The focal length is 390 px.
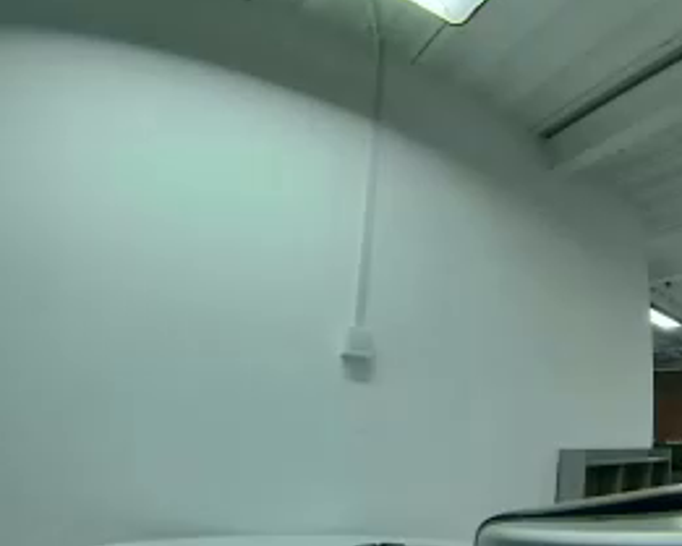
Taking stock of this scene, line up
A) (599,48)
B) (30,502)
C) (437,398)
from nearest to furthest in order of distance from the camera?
(30,502) < (437,398) < (599,48)

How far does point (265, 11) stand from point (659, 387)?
634.2cm

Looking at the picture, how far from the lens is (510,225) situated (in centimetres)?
165.4

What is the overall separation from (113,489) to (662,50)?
246.7 centimetres

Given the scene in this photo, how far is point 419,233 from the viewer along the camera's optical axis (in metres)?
1.436

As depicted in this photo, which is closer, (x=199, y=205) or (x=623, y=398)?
(x=199, y=205)

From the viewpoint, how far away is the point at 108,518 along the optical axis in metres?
0.813

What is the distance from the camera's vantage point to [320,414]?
1.107 meters

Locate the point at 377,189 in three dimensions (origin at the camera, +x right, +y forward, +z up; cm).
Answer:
(12.8, 142.1, 30.1)

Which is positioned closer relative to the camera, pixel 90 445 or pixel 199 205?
pixel 90 445

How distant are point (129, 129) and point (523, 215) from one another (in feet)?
5.180

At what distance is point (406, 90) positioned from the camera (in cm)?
163.3

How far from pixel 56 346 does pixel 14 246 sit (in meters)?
0.303

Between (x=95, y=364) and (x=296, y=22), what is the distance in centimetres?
144.2

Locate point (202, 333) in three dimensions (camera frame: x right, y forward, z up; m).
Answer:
(-0.383, 1.054, -0.157)

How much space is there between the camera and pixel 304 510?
3.273 feet

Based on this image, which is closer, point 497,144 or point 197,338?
point 197,338

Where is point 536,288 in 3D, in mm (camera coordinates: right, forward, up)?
(857, 1620, -47)

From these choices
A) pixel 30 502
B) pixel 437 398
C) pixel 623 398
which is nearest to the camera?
pixel 30 502

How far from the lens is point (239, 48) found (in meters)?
1.379

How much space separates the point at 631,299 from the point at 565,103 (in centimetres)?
115.3

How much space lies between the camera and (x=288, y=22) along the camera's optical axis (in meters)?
1.505

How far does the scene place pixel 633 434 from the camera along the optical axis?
1.681 metres
